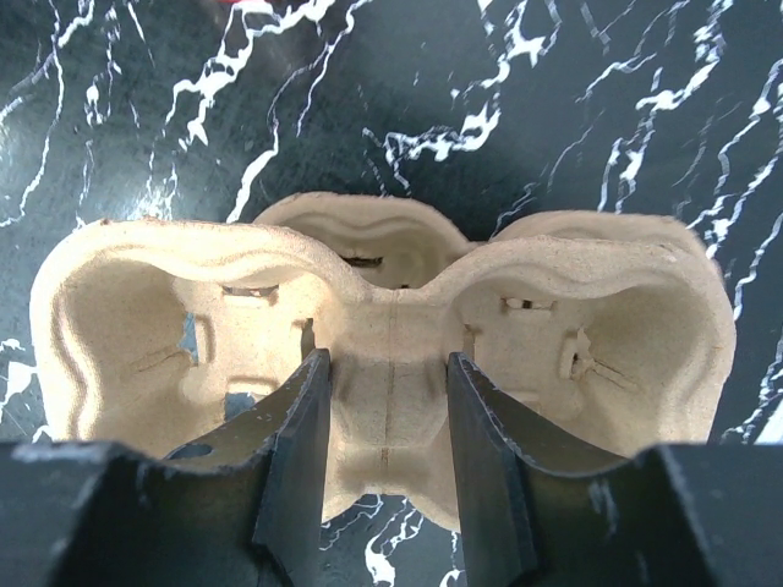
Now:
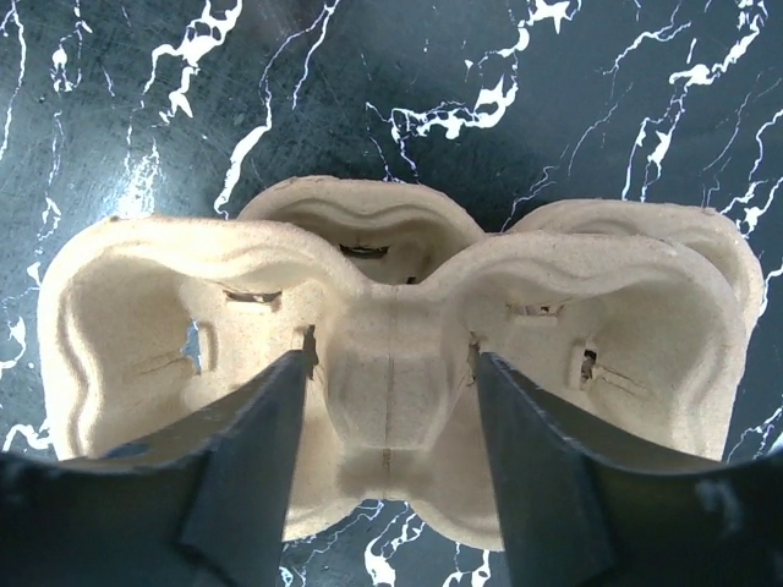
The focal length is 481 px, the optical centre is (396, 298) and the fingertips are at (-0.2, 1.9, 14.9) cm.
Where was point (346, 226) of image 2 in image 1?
[344, 236]
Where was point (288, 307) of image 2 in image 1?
[285, 300]
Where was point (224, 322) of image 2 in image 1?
[220, 315]
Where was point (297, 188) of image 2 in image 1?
[300, 204]
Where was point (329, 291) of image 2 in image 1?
[328, 288]
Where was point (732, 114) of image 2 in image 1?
[696, 135]
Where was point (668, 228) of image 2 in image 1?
[630, 234]
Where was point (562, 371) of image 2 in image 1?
[553, 361]
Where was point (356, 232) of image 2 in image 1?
[353, 242]
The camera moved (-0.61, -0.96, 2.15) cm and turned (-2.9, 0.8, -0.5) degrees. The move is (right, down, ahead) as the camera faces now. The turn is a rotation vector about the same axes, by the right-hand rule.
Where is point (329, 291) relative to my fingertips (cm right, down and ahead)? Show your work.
Same point in image 1: (328, 288)
Lens distortion: small
With the camera's turn undone = (328, 288) rotated by (2.9, -0.8, 0.5) degrees = (321, 263)
Parallax in y = 263 - 291 = -28 px
Pixels from centre = 263 - 298 = -35 px
Depth = (focal length * move down - pixels from centre * move ahead) / parallax = (481 * (-0.96) - (-35) * 2.15) / (-28) = (-461.76 - (-75.25)) / (-28) = -386.51 / (-28) = 13.8 cm
Right of the camera = (x - centre x) * depth / focal length = (329 - 396) * 13.8 / 481 = -1.9 cm
Down from the camera = (y - centre y) * depth / focal length = (291 - 298) * 13.8 / 481 = -0.2 cm
Offset = (right, down, depth) - fingertips = (-1.9, -0.2, 13.8) - (-0.2, 1.9, 14.9) = (-1.7, -2.1, -1.1) cm
Between the fingers? no
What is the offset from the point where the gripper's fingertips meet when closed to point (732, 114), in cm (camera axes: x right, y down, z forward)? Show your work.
Same point in image 1: (696, 135)
Lens distortion: small
With the camera's turn undone = (696, 135) rotated by (2.9, -0.8, 0.5) degrees = (694, 112)
Parallax in x = 694 - 732 = -38 px
Pixels from centre = 694 - 396 = 298 px
Depth = (focal length * move right - pixels from centre * move ahead) / parallax = (481 * (-0.61) - 298 * 2.15) / (-38) = (-293.41 - 640.7) / (-38) = -934.11 / (-38) = 24.6 cm
Right of the camera: about 17.4 cm
Down from the camera: about -9.6 cm
Offset = (right, down, depth) - fingertips = (17.4, -9.6, 24.6) - (-0.2, 1.9, 14.9) = (17.6, -11.5, 9.7) cm
Between the fingers? no
